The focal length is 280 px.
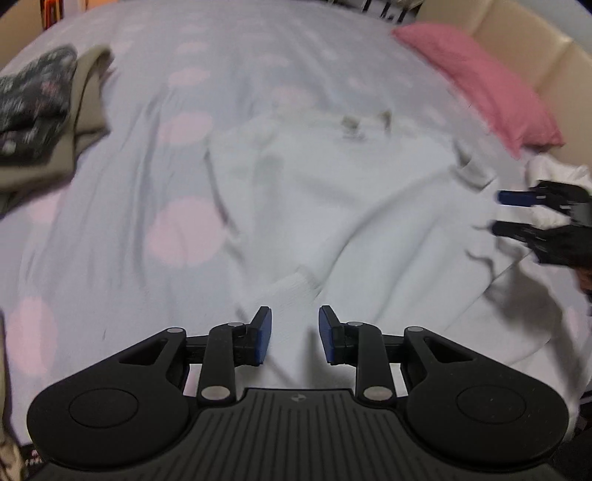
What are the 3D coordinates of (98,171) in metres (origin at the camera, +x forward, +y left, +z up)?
(0.231, 0.215, 0.083)

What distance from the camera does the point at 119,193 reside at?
0.227 meters

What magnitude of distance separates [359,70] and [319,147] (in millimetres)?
356

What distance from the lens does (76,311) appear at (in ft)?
0.547

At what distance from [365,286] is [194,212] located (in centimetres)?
17.0

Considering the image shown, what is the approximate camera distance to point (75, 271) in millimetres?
181

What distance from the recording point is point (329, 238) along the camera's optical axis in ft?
0.828

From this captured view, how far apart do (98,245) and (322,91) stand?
406mm

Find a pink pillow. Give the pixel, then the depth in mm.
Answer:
(492,78), 599 mm

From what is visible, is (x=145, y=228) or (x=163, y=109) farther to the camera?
(x=163, y=109)

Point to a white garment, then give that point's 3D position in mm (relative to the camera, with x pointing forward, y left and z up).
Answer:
(333,192), at (289, -37, 59)

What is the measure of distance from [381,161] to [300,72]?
0.251 metres

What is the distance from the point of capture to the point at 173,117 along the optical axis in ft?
0.973

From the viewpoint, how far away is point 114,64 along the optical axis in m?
0.341

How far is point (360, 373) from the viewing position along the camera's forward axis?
70mm

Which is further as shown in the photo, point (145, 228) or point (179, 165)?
point (179, 165)

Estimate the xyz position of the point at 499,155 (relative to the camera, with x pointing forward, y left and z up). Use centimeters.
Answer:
(53.2, -50.7, 23.5)

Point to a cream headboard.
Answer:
(537, 48)

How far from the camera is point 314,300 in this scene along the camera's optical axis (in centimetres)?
21.9

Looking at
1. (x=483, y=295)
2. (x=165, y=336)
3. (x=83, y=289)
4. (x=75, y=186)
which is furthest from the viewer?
(x=483, y=295)

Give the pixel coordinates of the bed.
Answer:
[155, 111]
